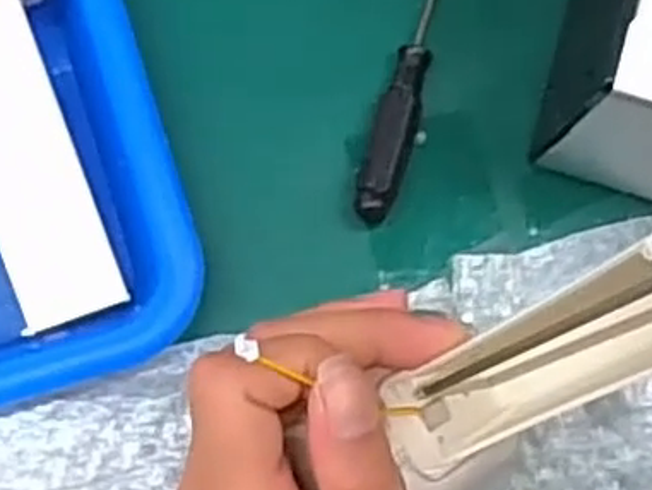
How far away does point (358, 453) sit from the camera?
25.6 cm

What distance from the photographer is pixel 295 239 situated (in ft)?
1.186

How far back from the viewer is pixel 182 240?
12.96 inches

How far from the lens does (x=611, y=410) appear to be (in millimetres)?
350

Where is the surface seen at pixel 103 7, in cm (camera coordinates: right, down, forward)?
(-6.8, -7.2, 34.0)

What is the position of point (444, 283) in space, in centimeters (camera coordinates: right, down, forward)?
(3.9, 1.3, 35.7)

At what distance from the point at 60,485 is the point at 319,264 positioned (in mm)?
109

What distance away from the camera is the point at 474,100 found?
1.217 ft

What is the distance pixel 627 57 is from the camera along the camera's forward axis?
0.293 meters

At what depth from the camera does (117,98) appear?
1.104ft

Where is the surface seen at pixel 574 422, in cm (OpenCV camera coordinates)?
(8.1, 5.8, 35.1)

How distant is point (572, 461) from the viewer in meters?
0.347

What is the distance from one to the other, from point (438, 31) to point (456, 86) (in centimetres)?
2.0

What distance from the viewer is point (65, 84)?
353 mm

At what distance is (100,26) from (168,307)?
9.0 cm

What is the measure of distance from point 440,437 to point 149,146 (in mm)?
127
